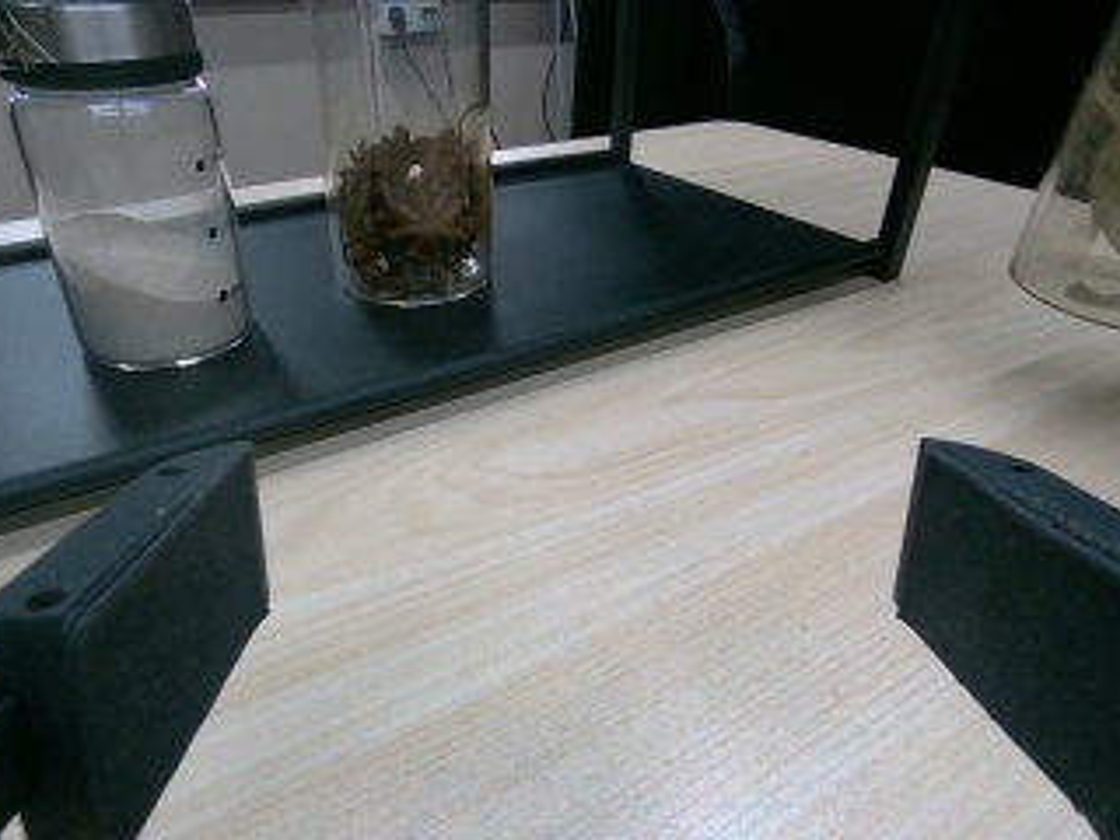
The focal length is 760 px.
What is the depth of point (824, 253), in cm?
32.7
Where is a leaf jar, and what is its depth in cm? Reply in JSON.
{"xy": [400, 50], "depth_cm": 24.7}
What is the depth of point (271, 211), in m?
0.381
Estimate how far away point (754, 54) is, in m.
1.350
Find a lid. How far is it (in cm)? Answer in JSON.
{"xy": [64, 43], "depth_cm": 19.9}
